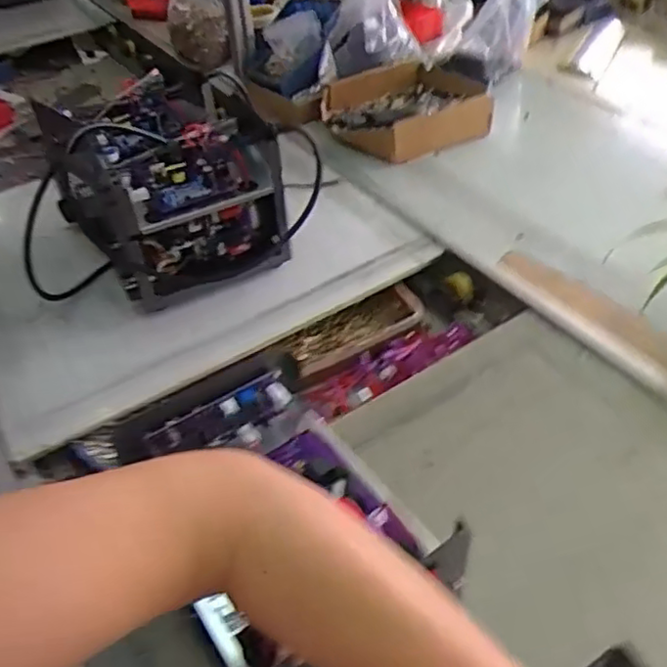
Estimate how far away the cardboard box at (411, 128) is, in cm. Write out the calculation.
Edge pixels: (331, 134), (483, 86)
Actual size ≈ 28.7 cm
Size in pixels = √((483 − 331)² + (134 − 86)²) = 159 px
Focal length ≈ 660 px
Depth = focal length × actual size / size in pixels = 660 × 28.7 / 159 = 119.1 cm
